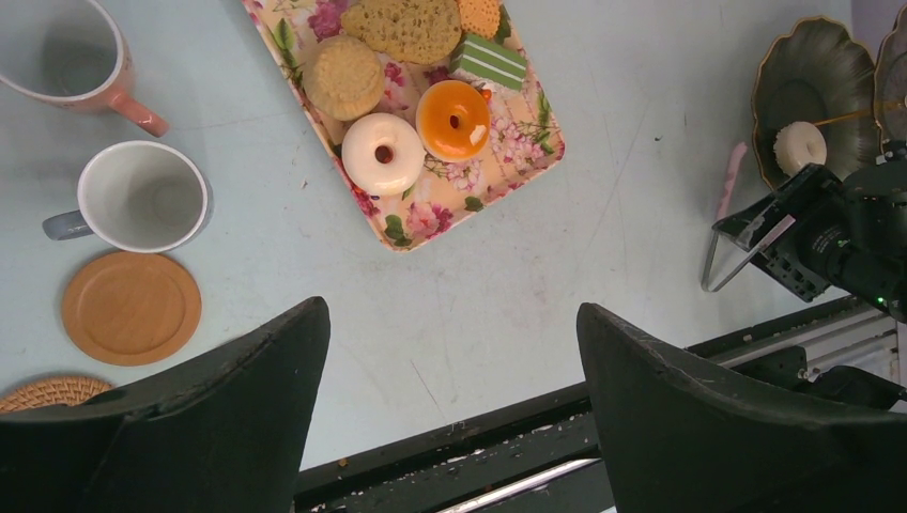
Relative to the camera, what is the 3D location of the orange sweet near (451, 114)? Give three values in cm along the axes x forward, y left, z up.
=> 39.9, 0.4, 12.4
Where does the white donut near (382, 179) lie, in cm, relative to the point between the gripper's closed fingertips? Use camera axes x forward, y left, z up.
=> 23.2, 5.9, 8.3
